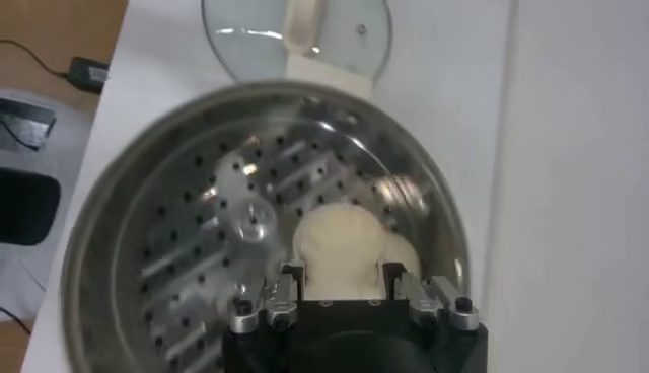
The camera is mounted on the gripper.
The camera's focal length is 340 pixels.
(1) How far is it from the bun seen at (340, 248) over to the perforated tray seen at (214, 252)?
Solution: 13.0 cm.
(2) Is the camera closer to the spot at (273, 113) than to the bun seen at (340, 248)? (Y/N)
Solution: N.
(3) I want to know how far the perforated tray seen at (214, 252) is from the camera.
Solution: 29.5 cm.
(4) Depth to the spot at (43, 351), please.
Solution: 37.9 cm.
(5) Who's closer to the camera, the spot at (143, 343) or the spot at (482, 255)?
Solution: The spot at (143, 343).
